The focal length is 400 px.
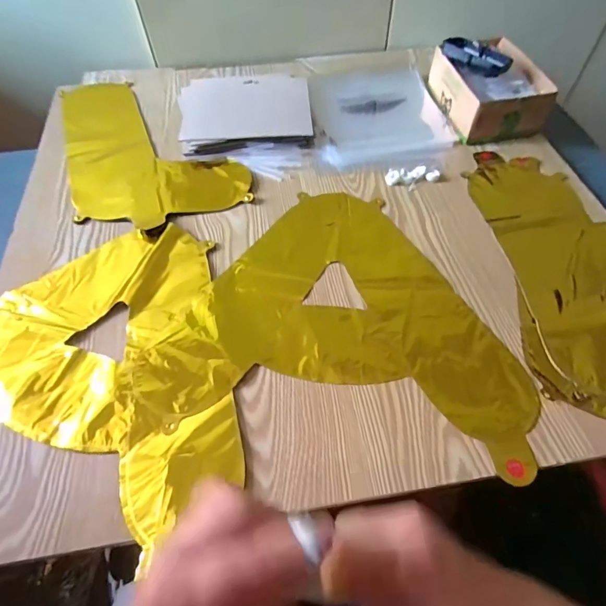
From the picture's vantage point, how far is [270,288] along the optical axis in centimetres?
48.1

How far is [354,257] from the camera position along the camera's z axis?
50.5 centimetres

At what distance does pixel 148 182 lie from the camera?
1.942ft

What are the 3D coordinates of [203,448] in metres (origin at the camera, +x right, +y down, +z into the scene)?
(-0.092, 0.133, 0.367)

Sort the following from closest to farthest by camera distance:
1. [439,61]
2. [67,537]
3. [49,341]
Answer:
[67,537] < [49,341] < [439,61]

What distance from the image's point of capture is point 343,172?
23.65 inches

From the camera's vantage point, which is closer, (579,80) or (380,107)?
(380,107)

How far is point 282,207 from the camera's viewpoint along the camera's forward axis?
0.564m

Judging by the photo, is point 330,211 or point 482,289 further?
point 330,211

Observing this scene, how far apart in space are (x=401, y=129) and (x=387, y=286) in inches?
13.77

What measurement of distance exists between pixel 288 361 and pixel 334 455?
105mm

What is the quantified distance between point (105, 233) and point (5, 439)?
0.900 ft

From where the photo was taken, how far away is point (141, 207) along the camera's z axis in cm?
55.6

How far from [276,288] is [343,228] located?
0.421 ft

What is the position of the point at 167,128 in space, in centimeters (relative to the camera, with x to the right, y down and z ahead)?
(-22.9, -29.6, 67.6)

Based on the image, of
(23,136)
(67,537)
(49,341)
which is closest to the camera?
(67,537)

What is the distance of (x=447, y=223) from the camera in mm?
539

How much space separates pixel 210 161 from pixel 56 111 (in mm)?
329

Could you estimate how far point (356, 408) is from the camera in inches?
15.48

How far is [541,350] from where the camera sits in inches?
16.81

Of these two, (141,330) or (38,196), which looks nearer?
(141,330)

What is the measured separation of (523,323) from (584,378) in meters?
0.078

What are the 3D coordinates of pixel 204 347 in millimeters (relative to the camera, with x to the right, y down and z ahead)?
(-107, 48, 432)
